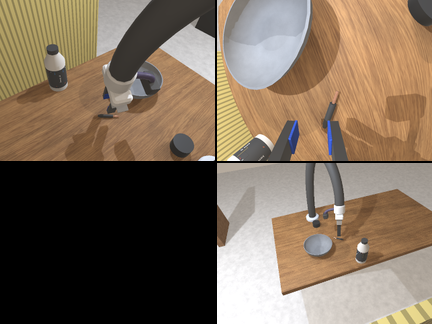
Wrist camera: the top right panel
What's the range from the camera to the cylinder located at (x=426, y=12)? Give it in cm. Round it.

7 centimetres from the camera.

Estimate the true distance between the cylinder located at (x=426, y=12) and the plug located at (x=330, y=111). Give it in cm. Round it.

Approximately 17 centimetres.

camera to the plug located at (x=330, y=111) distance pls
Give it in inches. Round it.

It's 6 inches away.

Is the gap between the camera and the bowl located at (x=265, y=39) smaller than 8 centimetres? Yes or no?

no

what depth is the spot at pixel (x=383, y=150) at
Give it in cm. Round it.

I'd estimate 15 centimetres.

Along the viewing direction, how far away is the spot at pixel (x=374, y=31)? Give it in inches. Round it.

It's roughly 5 inches from the lens.

